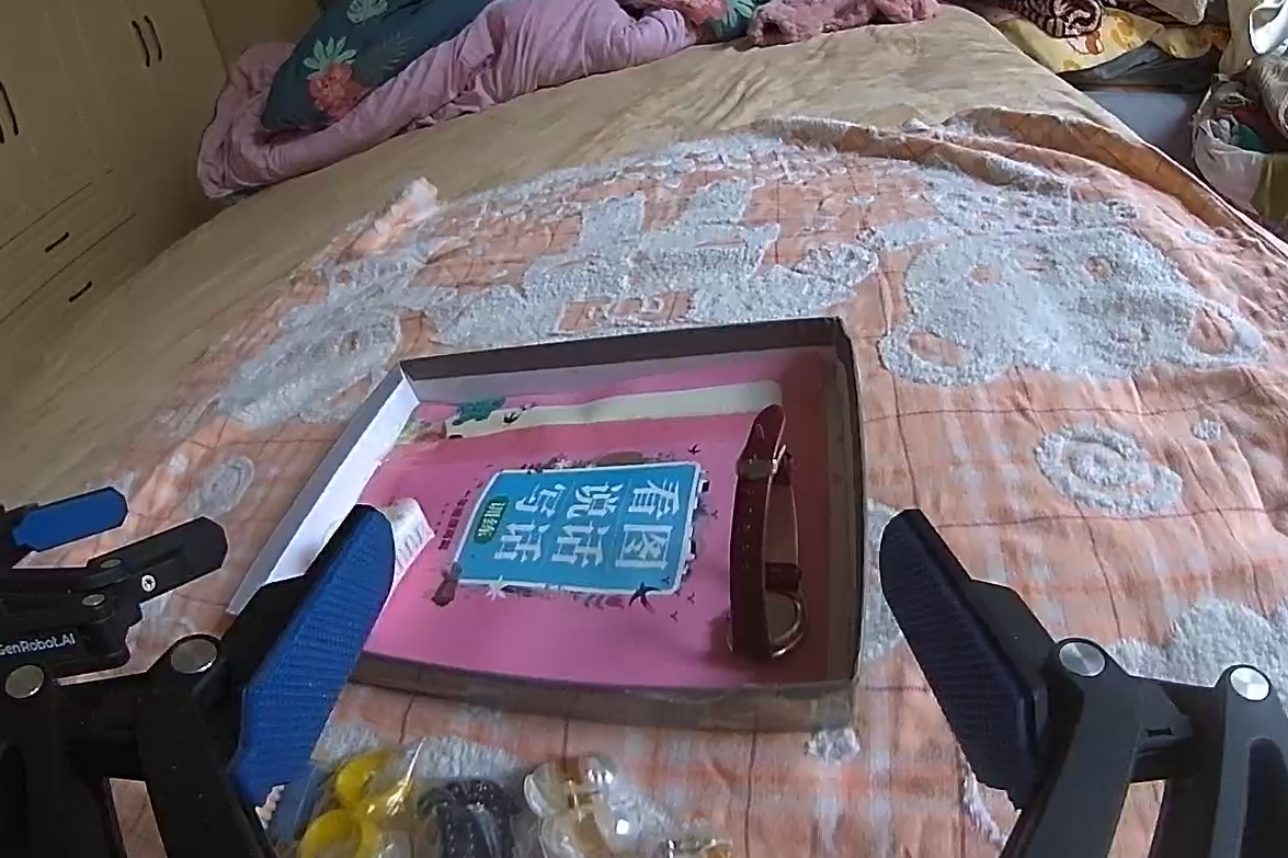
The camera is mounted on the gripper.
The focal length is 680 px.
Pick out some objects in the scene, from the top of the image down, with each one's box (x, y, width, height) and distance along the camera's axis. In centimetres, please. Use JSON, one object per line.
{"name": "pink book", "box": [361, 355, 471, 335], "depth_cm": 32.5}
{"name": "dark red leather strap", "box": [730, 405, 76, 256], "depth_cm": 25.9}
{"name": "clear plastic packet", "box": [523, 754, 118, 104], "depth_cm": 20.1}

